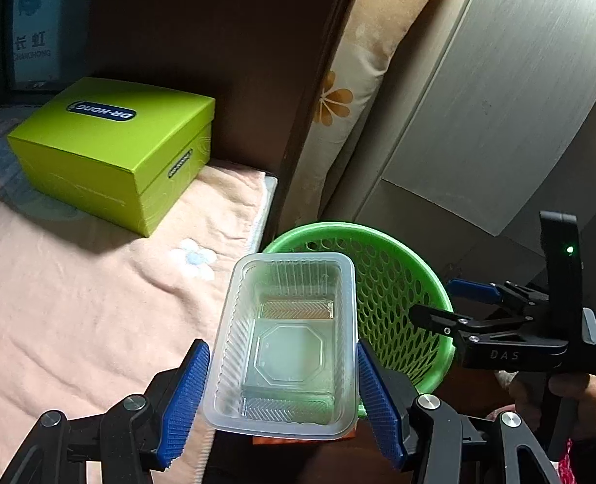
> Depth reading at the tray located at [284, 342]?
144 millimetres
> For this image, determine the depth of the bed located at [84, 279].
214 millimetres
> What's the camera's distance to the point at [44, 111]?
226 millimetres
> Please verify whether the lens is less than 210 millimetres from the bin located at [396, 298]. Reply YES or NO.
NO
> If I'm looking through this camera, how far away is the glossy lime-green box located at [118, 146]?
211 millimetres
